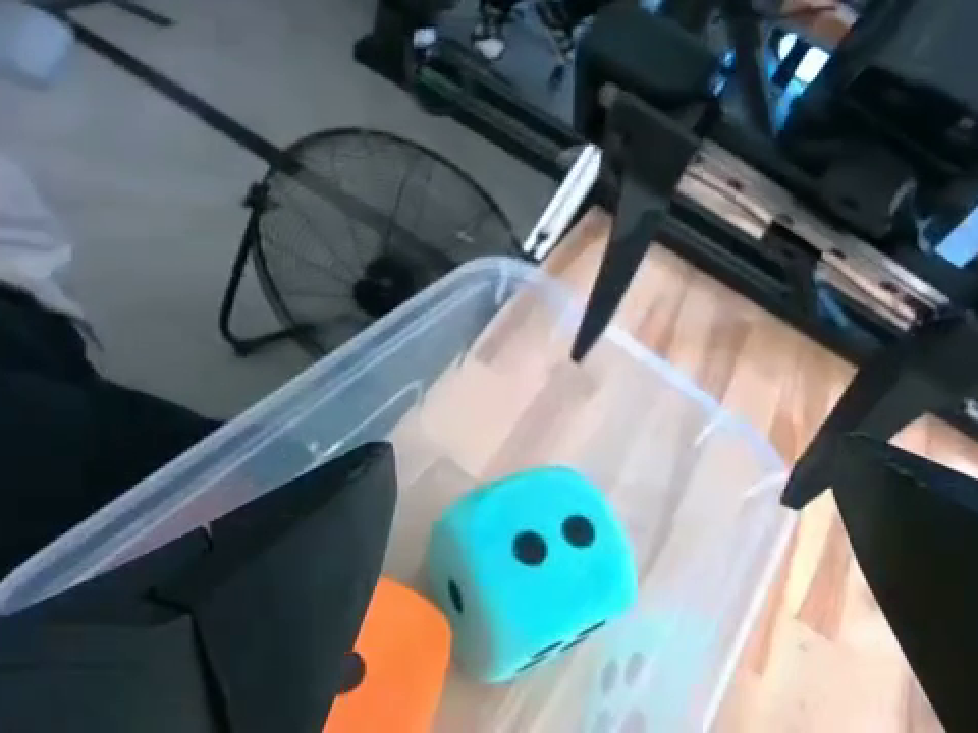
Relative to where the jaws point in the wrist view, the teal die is thirteen centimetres down.
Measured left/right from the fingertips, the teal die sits three centimetres left.
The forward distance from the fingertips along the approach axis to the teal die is sixteen centimetres.
